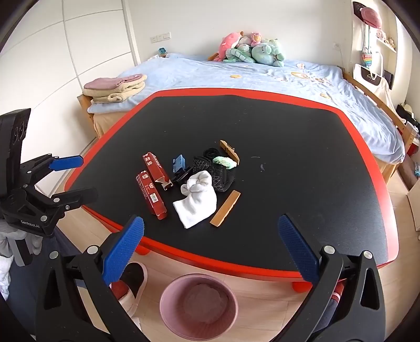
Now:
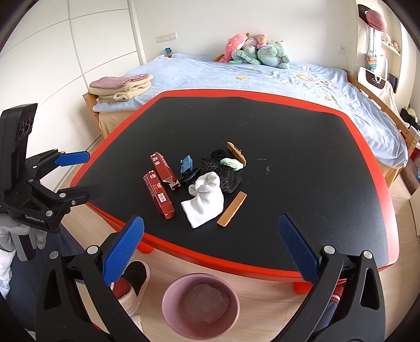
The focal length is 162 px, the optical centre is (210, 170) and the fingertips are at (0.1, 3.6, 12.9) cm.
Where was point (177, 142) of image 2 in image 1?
[171, 141]
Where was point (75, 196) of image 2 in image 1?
[69, 200]
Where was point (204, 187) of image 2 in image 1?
[196, 187]
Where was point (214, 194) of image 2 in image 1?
[206, 193]
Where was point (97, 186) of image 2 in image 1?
[91, 190]
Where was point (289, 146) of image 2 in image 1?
[283, 144]
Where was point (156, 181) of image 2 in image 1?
[148, 182]
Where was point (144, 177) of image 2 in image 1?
[136, 177]
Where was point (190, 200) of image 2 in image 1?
[182, 200]
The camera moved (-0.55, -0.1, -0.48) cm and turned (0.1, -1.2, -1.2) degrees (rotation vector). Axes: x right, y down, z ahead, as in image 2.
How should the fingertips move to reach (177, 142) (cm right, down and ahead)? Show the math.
In image 1: (171, 141)
Lens distortion: small
Corrected for the turn = (171, 141) rotated by (-0.1, 1.2, 1.2) degrees = (175, 141)
Shift in x = 175 − 177 = -2 px, too small to triangulate
Depth ≈ 33.2 cm
Right of the camera ≈ -6.8 cm
Down from the camera ≈ -5.9 cm
From the fingertips = (right, down, depth) − fingertips = (-6.8, -5.9, 33.2) − (0.1, 3.6, 12.9) = (-6.9, -9.5, 20.3) cm
Is that point where the fingertips would close? no
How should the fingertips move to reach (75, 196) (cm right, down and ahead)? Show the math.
In image 1: (69, 200)
Lens distortion: too large to triangulate
Depth ≈ 10.9 cm
Right of the camera ≈ -12.4 cm
Down from the camera ≈ 2.4 cm
From the fingertips = (right, down, depth) − fingertips = (-12.4, 2.4, 10.9) − (0.1, 3.6, 12.9) = (-12.5, -1.2, -2.0) cm
Is that point where the fingertips would close? no
